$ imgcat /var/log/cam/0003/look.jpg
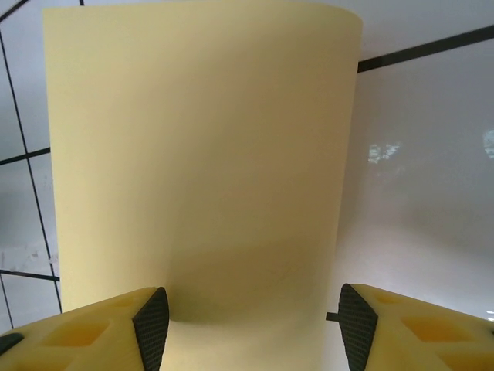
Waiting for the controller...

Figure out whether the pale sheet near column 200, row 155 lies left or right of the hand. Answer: It's left for the pale sheet near column 200, row 155.
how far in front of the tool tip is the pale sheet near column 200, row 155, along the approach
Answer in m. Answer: About 0.012 m along the axis.
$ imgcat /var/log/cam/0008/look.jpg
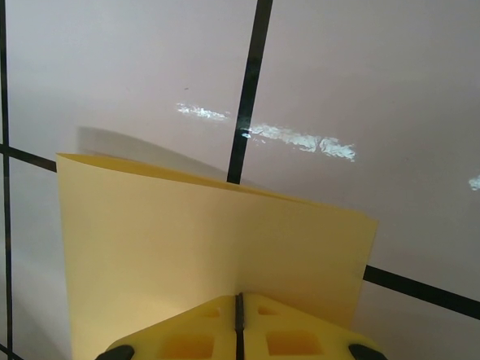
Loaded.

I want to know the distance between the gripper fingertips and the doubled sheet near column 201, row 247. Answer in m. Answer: Close to 0.022 m.
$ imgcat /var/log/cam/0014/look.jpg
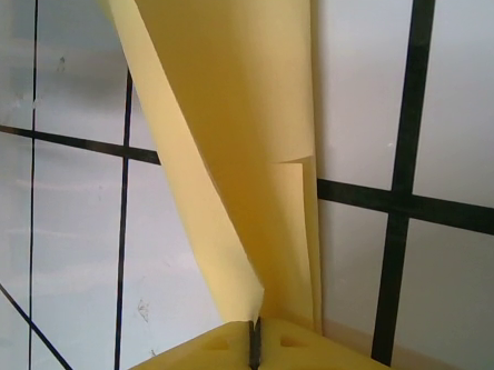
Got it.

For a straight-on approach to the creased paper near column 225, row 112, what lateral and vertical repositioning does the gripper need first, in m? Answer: The offset is 0.007 m to the left and 0.042 m up.
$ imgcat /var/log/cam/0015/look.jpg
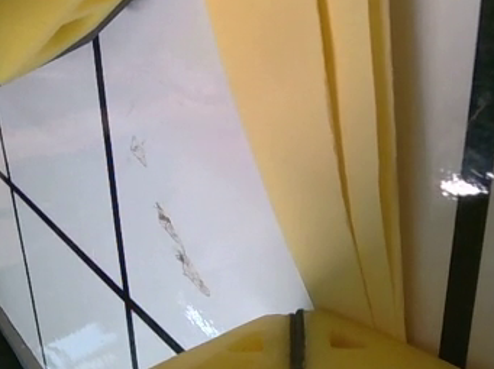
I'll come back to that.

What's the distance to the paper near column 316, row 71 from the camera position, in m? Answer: Roughly 0.077 m from the viewpoint.
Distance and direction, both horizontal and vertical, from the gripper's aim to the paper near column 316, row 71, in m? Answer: Translate 0.002 m to the right and 0.046 m up.
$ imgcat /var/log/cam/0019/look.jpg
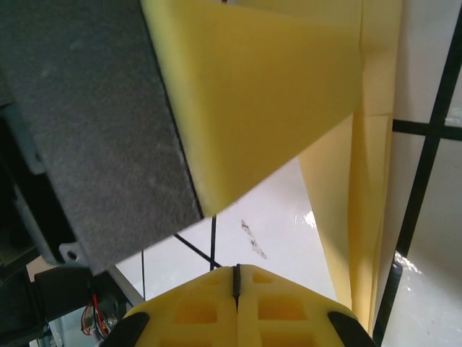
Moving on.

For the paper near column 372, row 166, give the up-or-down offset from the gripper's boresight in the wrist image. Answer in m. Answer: Nudge it 0.031 m up.
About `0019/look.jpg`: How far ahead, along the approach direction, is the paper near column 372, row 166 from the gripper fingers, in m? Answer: Approx. 0.023 m.
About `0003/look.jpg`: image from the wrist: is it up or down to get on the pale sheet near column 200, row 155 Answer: Move the hand up.
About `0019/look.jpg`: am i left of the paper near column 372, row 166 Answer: Yes.
